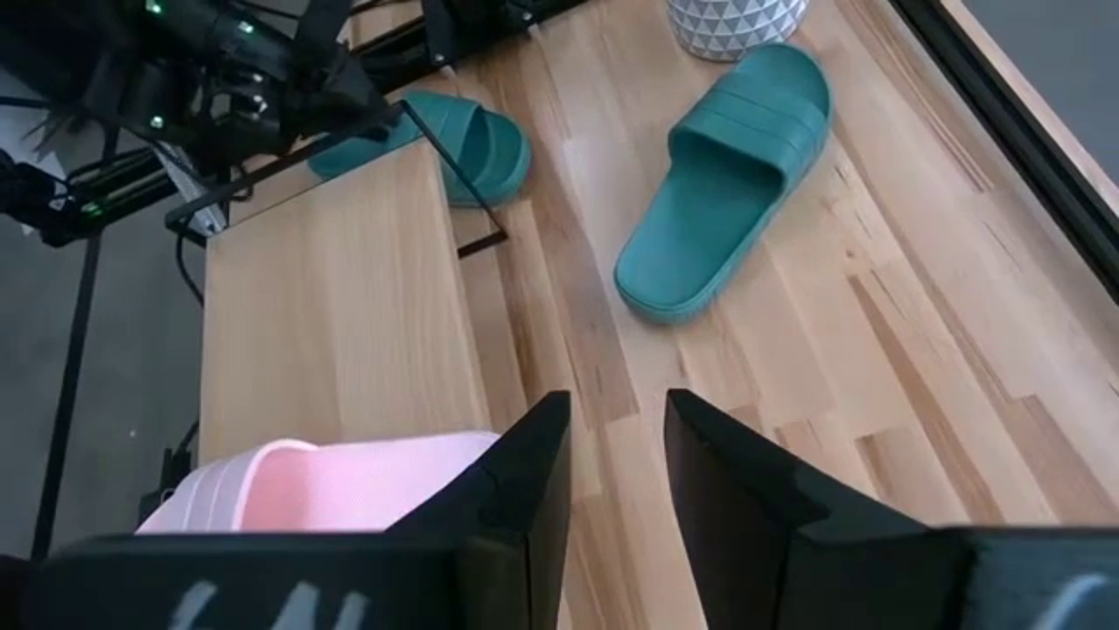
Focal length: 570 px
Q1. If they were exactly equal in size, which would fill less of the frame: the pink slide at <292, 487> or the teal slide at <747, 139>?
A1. The teal slide

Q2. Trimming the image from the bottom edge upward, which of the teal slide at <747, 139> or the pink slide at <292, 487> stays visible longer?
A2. The teal slide

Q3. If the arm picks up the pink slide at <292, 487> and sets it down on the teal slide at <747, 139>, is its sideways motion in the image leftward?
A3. No

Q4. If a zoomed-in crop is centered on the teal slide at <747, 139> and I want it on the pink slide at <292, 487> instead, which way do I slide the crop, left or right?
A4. Left

